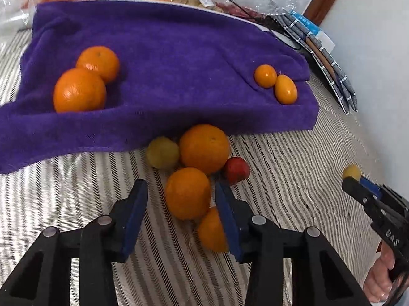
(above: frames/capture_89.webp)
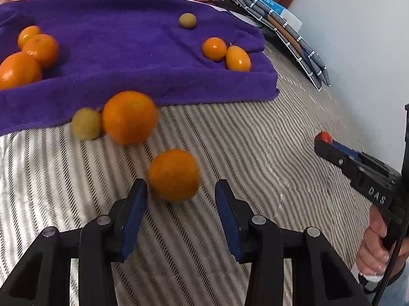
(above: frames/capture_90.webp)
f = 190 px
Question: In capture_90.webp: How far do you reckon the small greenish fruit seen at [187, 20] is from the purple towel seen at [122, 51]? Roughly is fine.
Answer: 5 inches

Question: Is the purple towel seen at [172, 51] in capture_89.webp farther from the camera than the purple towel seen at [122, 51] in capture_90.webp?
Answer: Yes

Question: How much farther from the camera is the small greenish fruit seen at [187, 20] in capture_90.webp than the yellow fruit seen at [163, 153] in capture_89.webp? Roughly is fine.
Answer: 5 inches

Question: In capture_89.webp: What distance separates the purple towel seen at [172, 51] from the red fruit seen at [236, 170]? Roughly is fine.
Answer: 7 inches

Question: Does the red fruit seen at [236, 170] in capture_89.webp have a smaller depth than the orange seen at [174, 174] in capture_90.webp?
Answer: No

